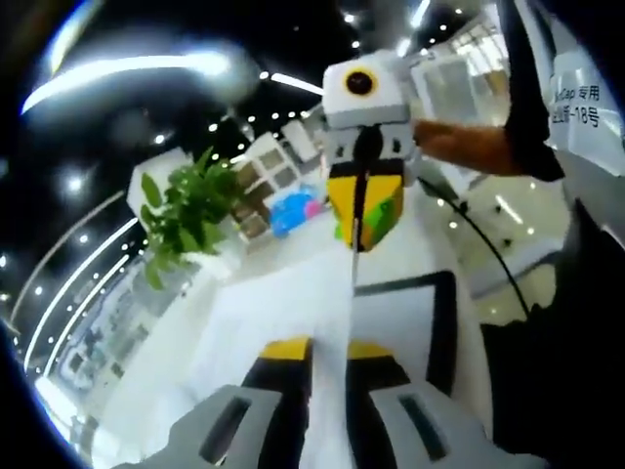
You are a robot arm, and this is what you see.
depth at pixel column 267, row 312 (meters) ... 0.26
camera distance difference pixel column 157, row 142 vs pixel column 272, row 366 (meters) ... 2.00
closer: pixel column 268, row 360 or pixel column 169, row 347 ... pixel column 268, row 360
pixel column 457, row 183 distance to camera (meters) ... 0.65
